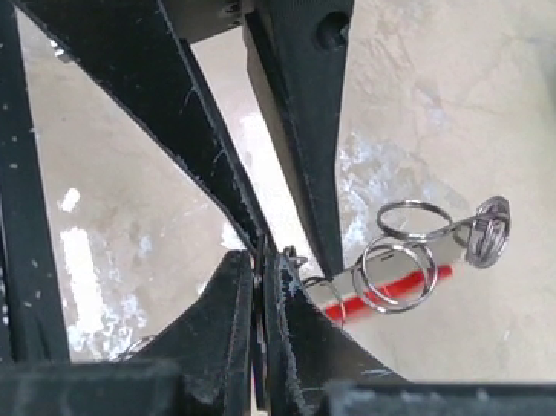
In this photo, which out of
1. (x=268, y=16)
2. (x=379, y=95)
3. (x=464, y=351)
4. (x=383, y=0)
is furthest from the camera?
(x=383, y=0)

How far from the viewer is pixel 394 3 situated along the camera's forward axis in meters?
0.581

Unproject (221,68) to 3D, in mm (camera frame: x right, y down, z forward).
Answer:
(-52, -128, 548)

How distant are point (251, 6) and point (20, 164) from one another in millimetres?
424

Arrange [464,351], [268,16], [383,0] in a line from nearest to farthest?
[268,16] → [464,351] → [383,0]

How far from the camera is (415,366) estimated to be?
0.458 meters

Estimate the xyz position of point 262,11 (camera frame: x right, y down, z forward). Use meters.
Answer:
(-0.003, -0.041, 0.124)

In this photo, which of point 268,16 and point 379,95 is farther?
point 379,95

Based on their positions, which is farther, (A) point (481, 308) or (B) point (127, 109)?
(A) point (481, 308)

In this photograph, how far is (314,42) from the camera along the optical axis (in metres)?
0.124

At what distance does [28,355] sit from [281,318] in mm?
412

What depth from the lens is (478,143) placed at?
20.79 inches

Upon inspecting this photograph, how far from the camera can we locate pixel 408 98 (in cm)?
54.3

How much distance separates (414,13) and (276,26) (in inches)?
19.75

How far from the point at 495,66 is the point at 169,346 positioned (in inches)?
21.30

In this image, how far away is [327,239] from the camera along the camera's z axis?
16.5 cm

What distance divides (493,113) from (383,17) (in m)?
0.139

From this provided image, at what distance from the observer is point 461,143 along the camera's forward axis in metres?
0.528

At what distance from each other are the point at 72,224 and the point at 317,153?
388 mm

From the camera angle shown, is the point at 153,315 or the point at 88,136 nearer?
the point at 153,315

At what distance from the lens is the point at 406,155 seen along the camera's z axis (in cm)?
52.1

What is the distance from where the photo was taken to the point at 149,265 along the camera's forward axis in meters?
0.479

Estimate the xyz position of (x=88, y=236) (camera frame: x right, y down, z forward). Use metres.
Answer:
(-0.154, 0.023, 0.487)
